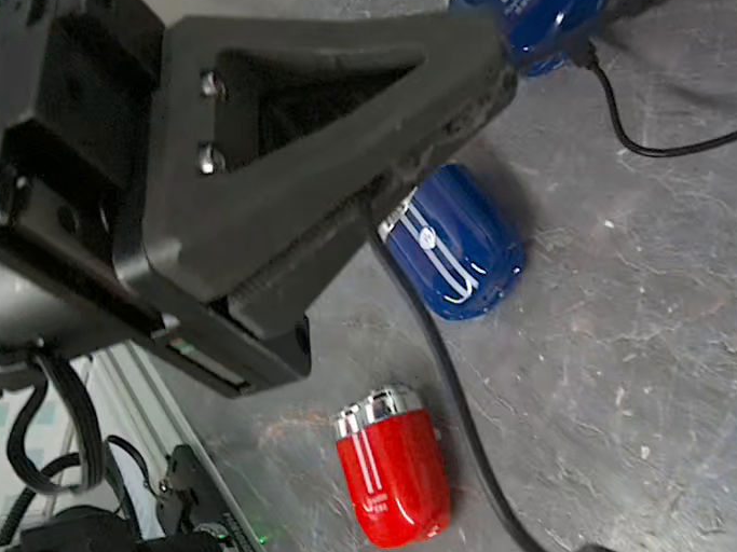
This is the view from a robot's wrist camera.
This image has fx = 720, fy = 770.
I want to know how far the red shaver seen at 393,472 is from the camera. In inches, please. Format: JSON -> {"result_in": 13.9}
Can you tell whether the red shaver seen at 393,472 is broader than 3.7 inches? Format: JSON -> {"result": false}
